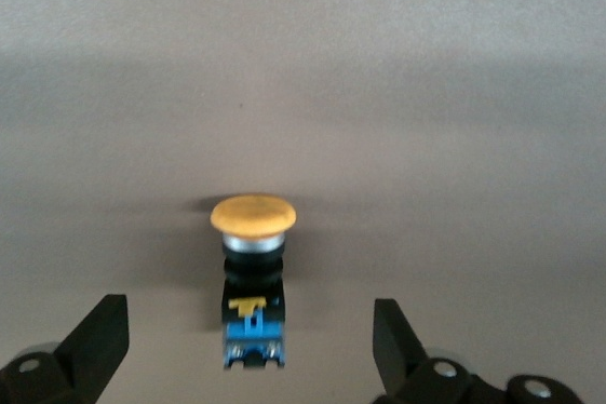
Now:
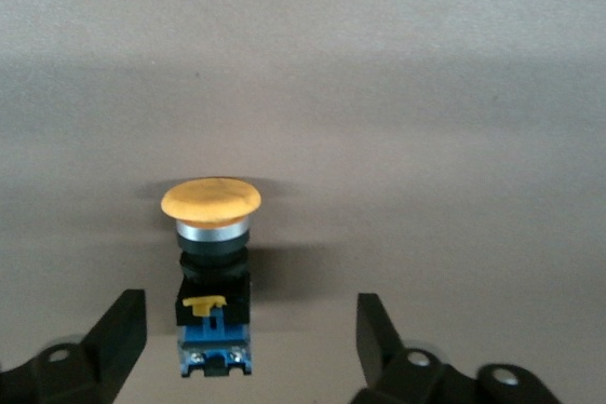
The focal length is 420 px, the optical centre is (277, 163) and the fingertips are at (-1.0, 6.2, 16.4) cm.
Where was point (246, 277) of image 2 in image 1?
[281, 282]
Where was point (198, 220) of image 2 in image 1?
[242, 234]
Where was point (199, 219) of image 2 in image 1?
[243, 233]
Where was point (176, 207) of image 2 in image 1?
[224, 223]
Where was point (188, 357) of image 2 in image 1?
[230, 351]
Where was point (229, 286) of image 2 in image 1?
[266, 290]
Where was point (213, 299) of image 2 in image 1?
[256, 301]
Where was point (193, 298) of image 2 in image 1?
[239, 299]
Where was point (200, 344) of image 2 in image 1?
[241, 339]
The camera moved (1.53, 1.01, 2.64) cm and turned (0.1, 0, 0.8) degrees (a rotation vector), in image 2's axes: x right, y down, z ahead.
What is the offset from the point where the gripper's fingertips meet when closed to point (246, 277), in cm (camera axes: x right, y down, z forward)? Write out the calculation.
Match in image 1: (281, 282)
Lens distortion: small
With the camera's turn undone = (281, 282) rotated by (-0.1, 0, -0.8) degrees = (283, 283)
Disparity in x = 283 - 246 = 37 px
Pixels from centre = 283 - 277 = 6 px
Depth = (focal length × move right - pixels from centre × move ahead) / disparity = (420 × 1.53 - 6 × 2.64) / 37 = (642.6 - 15.84) / 37 = 626.76 / 37 = 16.9 cm
Right of the camera = (x - centre x) × depth / focal length = (246 - 277) × 16.9 / 420 = -1.2 cm
Down from the camera = (y - centre y) × depth / focal length = (277 - 163) × 16.9 / 420 = 4.6 cm
Offset = (right, down, depth) - fingertips = (-1.2, 4.6, 16.9) - (-1.0, 6.2, 16.4) = (-0.2, -1.6, 0.5) cm
Would the fingertips close on that exact spot? maybe
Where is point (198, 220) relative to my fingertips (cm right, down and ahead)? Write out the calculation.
Match in image 1: (242, 234)
Lens distortion: small
With the camera's turn undone = (242, 234) rotated by (-0.1, 0, -0.8) degrees = (243, 235)
Disparity in x = 243 - 198 = 45 px
Pixels from centre = 243 - 277 = -34 px
Depth = (focal length × move right - pixels from centre × move ahead) / disparity = (420 × 1.53 - (-34) × 2.64) / 45 = (642.6 - (-89.76)) / 45 = 732.36 / 45 = 16.3 cm
Right of the camera = (x - centre x) × depth / focal length = (198 - 277) × 16.3 / 420 = -3.1 cm
Down from the camera = (y - centre y) × depth / focal length = (220 - 163) × 16.3 / 420 = 2.2 cm
Offset = (right, down, depth) - fingertips = (-3.1, 2.2, 16.3) - (-1.0, 6.2, 16.4) = (-2.1, -4.0, -0.1) cm
Would the fingertips close on that exact spot? no
